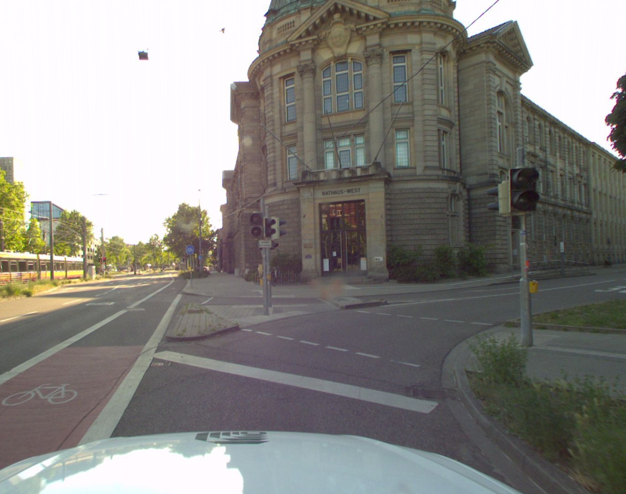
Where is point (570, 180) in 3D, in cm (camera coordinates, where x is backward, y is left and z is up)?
(-5578, -2753, 712)

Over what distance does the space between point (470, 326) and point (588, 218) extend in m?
58.2

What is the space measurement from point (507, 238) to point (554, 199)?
60.5ft

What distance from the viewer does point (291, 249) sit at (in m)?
32.5

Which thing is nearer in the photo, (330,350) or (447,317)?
(330,350)

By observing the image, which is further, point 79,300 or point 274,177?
point 274,177

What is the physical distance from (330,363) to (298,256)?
83.5ft

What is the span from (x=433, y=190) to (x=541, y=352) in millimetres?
24444

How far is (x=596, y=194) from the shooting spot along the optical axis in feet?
211

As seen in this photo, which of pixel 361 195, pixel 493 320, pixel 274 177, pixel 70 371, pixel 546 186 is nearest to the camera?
pixel 70 371

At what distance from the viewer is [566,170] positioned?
5538 cm

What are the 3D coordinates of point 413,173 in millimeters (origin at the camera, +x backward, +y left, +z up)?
(-31636, -6290, 4852)

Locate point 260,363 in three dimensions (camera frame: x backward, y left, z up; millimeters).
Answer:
(-6769, 866, -1819)

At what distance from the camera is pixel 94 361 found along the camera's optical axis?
643cm

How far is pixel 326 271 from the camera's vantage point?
31.1 metres

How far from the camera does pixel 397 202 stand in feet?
101

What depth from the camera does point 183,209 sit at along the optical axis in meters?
69.9

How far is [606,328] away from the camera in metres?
9.80

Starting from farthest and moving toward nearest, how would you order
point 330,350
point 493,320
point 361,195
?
point 361,195
point 493,320
point 330,350

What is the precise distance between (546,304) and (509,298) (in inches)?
77.1

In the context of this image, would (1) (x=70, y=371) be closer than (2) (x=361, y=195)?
Yes

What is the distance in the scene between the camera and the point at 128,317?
40.7 ft

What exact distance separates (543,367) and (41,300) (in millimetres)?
20497
